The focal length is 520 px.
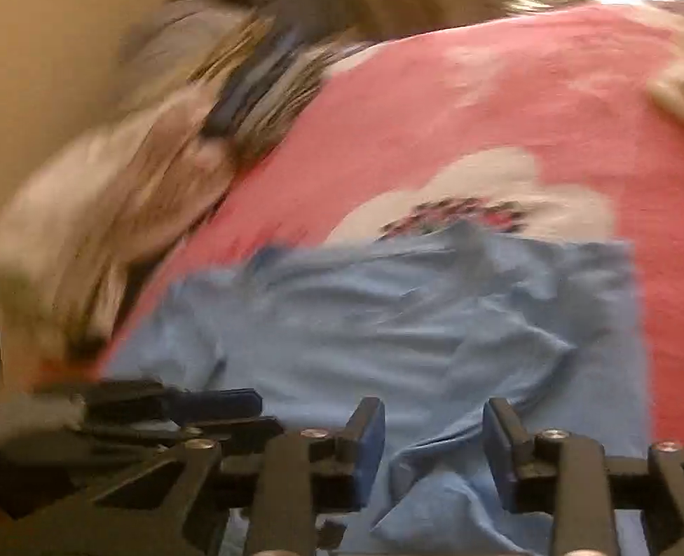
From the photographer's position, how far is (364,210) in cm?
46.9

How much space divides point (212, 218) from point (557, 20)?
49.9 cm

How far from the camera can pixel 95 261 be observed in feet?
1.682

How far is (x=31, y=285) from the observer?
475 millimetres

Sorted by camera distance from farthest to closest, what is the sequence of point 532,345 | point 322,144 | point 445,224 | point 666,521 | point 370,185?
point 322,144 → point 370,185 → point 445,224 → point 532,345 → point 666,521

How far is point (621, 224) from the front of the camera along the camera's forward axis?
30.8cm

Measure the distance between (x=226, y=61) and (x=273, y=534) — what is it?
2.308 feet

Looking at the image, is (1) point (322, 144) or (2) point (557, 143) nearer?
(2) point (557, 143)

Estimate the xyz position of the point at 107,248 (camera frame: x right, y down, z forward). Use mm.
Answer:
(-254, -33, 524)

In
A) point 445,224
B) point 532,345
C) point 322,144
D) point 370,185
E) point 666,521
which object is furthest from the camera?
point 322,144

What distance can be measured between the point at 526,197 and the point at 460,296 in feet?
0.352

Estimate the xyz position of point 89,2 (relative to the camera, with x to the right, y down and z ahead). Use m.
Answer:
(-0.767, -0.793, 1.246)

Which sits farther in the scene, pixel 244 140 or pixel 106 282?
pixel 244 140

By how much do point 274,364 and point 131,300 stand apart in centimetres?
26.6

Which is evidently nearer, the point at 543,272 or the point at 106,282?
the point at 543,272

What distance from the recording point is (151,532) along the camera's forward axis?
0.061m

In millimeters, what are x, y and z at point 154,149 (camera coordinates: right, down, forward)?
(-212, -142, 546)

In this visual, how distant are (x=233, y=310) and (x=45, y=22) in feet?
4.167

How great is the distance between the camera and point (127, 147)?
538mm

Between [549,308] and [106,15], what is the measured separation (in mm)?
1527

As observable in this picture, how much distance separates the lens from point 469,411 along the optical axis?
26.0cm

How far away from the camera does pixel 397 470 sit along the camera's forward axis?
0.815 ft

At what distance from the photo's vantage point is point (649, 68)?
0.411 metres
